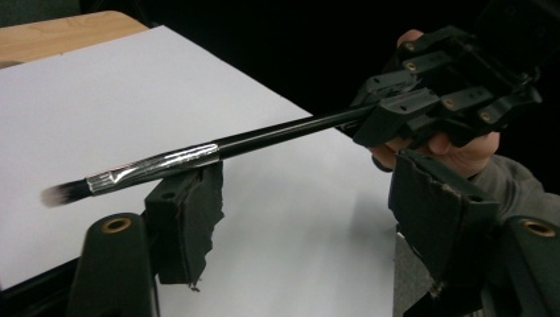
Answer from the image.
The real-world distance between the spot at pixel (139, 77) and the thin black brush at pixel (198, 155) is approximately 38 cm.
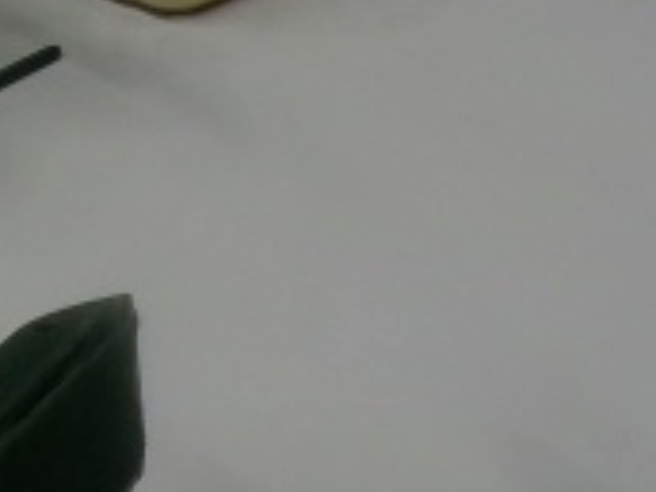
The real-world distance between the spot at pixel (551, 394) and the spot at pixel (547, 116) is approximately 14 cm.
